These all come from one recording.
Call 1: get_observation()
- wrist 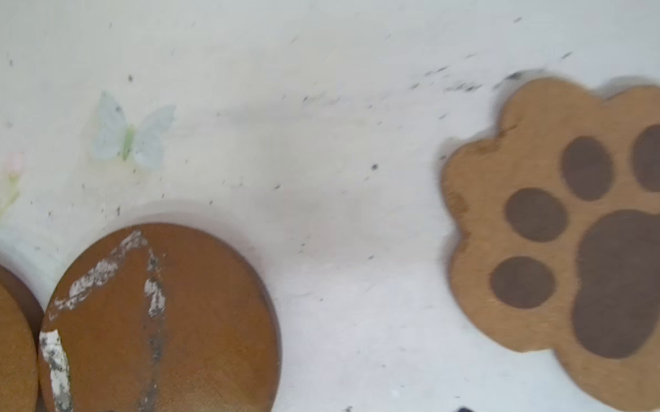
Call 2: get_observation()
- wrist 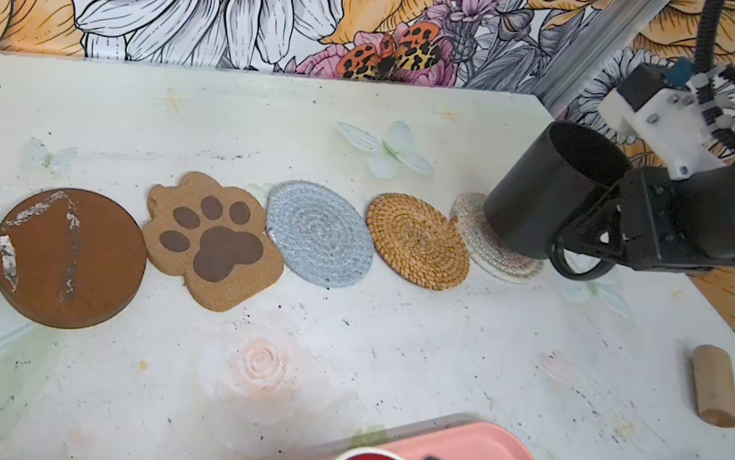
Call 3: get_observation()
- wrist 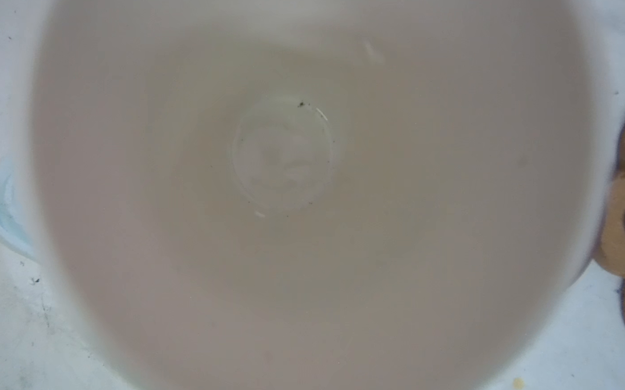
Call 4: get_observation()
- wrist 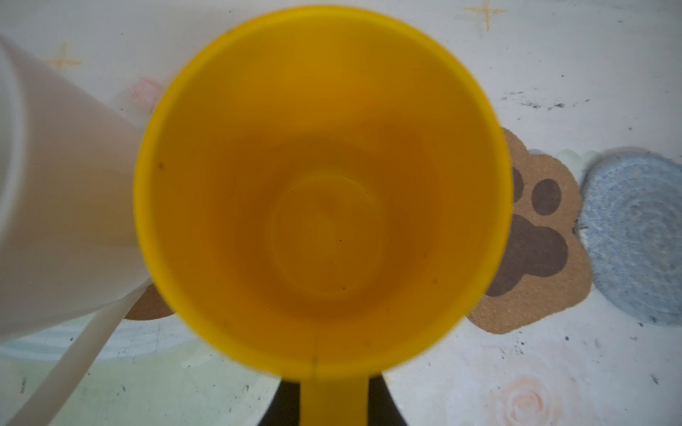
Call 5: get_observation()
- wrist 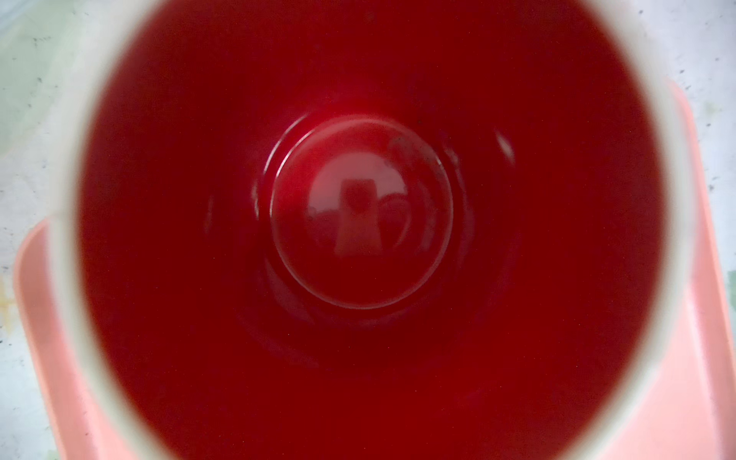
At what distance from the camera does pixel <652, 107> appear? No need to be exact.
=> approximately 0.06m
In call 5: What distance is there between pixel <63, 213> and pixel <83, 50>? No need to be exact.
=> approximately 0.15m
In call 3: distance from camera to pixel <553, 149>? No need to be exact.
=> approximately 0.05m
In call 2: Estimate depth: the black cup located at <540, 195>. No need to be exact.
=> approximately 0.53m
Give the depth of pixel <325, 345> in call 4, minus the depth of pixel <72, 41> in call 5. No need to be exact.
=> -0.08m
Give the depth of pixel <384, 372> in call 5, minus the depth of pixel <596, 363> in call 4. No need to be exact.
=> -0.07m
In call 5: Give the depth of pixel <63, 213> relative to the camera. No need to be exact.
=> approximately 0.06m
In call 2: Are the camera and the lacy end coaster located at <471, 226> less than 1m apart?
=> yes
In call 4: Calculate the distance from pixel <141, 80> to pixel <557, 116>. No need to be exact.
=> approximately 0.31m
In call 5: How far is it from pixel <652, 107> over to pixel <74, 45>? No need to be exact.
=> approximately 0.26m
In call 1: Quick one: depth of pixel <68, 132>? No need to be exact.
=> approximately 0.17m
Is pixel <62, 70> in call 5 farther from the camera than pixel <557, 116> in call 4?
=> no
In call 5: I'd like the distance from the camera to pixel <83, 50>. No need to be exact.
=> approximately 0.15m
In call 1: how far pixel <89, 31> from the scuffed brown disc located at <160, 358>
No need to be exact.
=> approximately 0.16m
